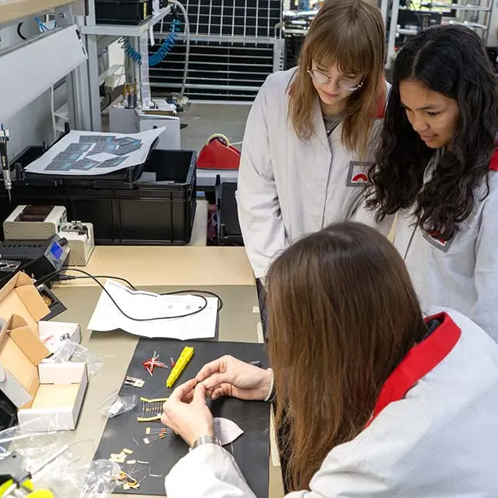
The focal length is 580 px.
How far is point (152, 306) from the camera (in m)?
1.376
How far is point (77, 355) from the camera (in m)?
1.210
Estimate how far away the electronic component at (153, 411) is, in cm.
107.3
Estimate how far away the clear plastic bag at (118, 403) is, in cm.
108.0
